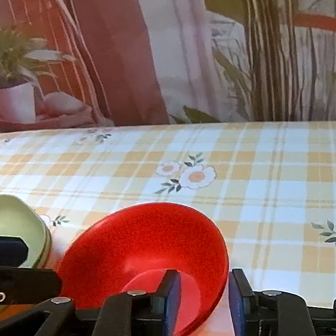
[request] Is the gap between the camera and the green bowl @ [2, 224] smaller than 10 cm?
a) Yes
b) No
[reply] b)
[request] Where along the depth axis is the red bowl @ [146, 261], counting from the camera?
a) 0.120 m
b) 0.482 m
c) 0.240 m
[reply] c)
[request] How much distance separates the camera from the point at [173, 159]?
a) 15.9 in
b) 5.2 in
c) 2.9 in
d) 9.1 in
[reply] a)
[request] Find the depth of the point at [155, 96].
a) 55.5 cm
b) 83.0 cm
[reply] a)
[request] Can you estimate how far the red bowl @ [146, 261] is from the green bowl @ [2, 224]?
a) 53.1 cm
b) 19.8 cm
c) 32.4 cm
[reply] b)
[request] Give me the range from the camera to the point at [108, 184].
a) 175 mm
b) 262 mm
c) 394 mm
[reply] c)
